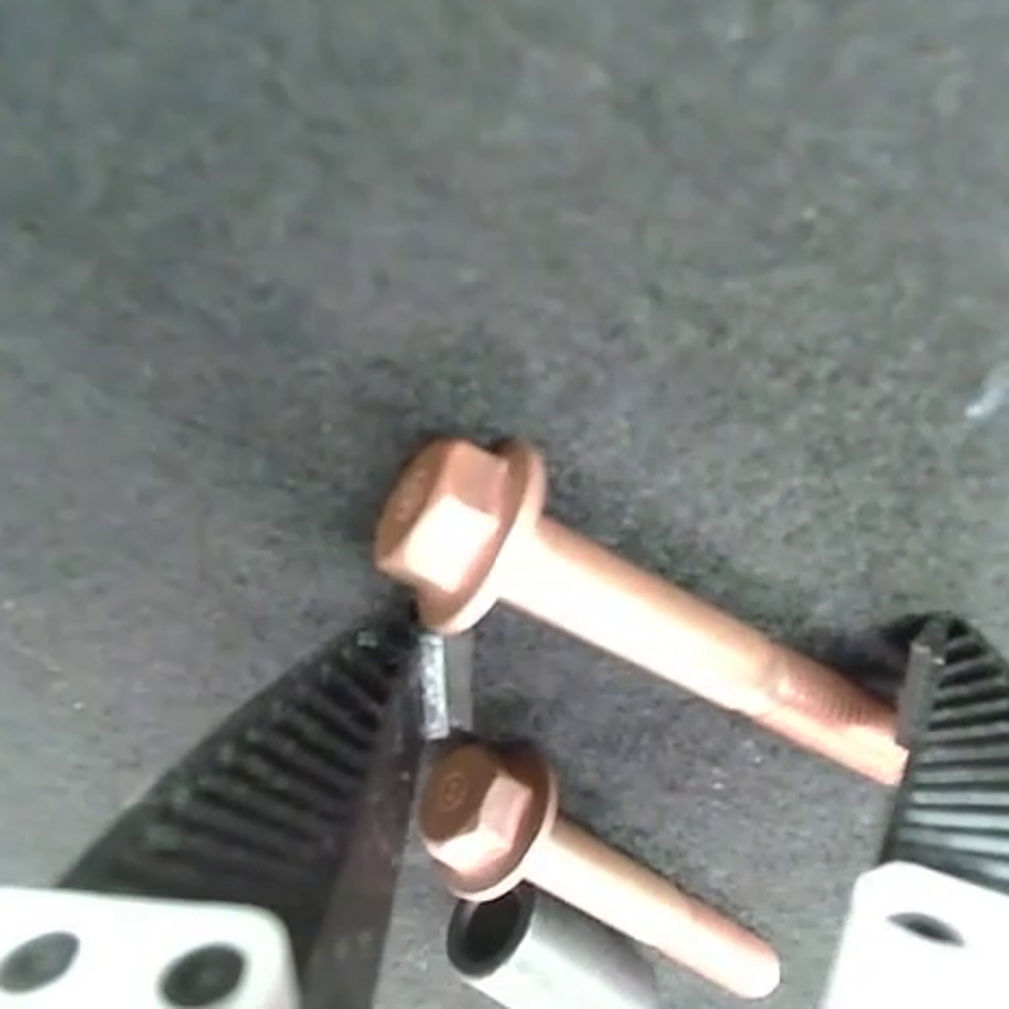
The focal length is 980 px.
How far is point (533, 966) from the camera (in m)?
0.154
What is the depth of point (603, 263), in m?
0.105
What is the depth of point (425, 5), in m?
0.094
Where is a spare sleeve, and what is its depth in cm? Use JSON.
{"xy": [522, 955], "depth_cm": 15.3}
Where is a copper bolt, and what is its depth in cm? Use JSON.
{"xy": [607, 600], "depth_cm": 11.4}
